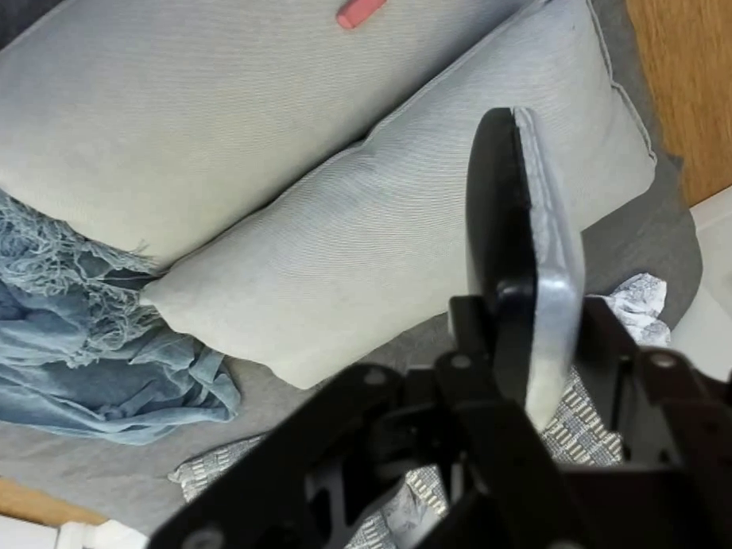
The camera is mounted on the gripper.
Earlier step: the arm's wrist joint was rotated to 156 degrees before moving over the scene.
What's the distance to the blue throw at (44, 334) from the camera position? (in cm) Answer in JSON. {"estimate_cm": 95.5}
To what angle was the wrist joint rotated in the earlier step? The wrist joint was rotated to 156 degrees.
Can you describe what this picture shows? A black gripper is holding a dark and silvery object above a grey surface with pale cushions and some crumpled fabrics, and there is wooden flooring at the edges.
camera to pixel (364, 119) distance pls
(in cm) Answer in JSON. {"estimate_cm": 72.5}
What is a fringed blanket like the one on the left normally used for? It is normally draped over a person or a piece of furniture for warmth or decoration.
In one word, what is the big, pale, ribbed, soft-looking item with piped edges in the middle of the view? Cushion
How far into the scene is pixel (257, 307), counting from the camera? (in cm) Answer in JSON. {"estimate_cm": 81.8}
